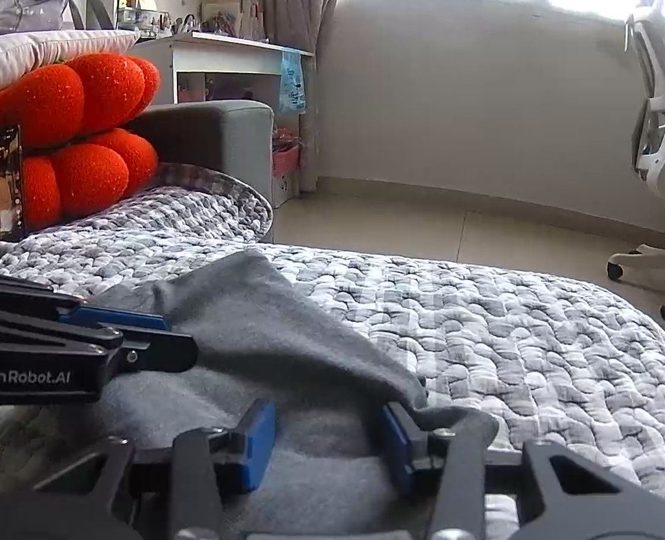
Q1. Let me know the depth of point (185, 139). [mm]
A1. 699mm

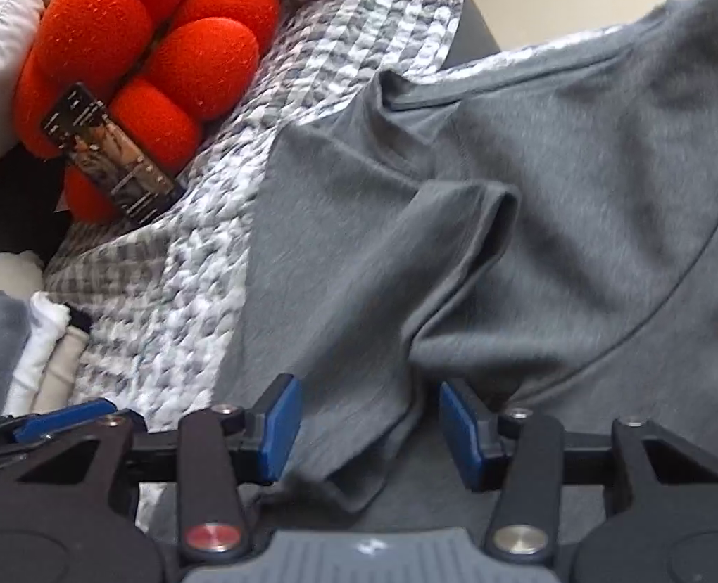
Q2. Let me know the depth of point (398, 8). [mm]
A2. 511mm

